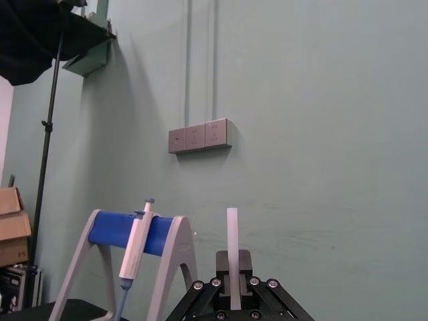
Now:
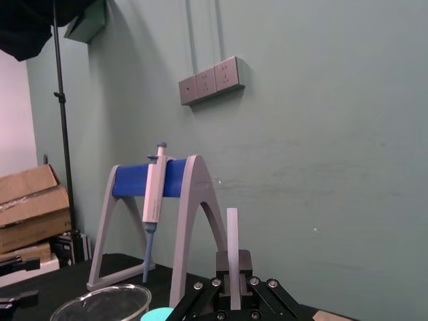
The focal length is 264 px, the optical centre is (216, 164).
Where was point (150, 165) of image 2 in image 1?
[136, 220]
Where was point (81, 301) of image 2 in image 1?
out of view
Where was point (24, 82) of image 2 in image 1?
[7, 99]
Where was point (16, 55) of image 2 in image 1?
[10, 79]
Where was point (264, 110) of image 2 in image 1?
[247, 171]
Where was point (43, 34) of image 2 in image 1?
[43, 64]
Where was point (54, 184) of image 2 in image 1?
[17, 209]
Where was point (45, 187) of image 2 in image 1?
[6, 211]
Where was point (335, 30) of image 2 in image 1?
[316, 113]
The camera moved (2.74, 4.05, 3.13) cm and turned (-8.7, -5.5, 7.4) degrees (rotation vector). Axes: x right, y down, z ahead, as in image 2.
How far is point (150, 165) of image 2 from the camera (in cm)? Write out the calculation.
Same point in image 1: (136, 220)
Lens distortion: small
Without the rotation = (136, 220) rotated by (8.7, 5.5, -7.4) degrees = (169, 186)
Parallax in y = 186 − 165 = 21 px
Pixels from centre = 186 − 164 = 22 px
Depth = (focal length × move down − pixels from centre × move ahead) / parallax = (264 × 4.05 − 22 × 3.13) / 21 = (1069.2 − 68.86) / 21 = 1000.34 / 21 = 47.6 cm
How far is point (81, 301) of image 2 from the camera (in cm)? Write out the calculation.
Same point in image 1: out of view, so can't triangulate
Estimated depth ≈ 29.0 cm
